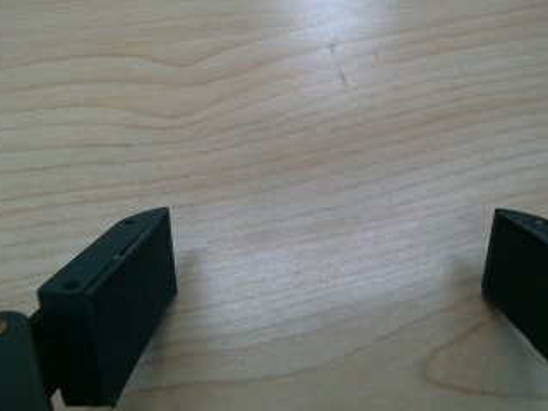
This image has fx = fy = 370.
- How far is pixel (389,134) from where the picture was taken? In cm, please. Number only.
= 13
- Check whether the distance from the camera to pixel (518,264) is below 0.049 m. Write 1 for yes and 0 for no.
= 0
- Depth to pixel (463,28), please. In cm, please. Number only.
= 15
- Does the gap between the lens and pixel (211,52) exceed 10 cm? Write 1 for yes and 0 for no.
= 1
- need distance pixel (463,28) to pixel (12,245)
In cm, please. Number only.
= 19
